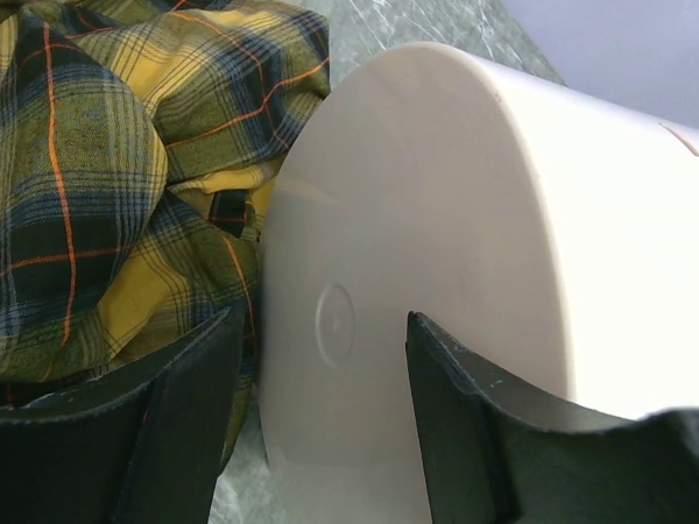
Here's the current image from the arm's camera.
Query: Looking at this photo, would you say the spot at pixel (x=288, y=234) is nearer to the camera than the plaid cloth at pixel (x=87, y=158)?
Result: no
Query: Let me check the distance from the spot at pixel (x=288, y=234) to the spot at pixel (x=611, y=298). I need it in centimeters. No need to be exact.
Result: around 16 cm
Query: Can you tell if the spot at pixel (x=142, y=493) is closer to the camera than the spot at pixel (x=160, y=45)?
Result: yes
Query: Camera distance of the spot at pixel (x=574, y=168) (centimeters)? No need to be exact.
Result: around 13 cm
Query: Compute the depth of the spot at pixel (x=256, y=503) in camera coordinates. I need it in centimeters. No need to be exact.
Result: around 29 cm
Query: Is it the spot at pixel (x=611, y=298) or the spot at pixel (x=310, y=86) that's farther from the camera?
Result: the spot at pixel (x=310, y=86)
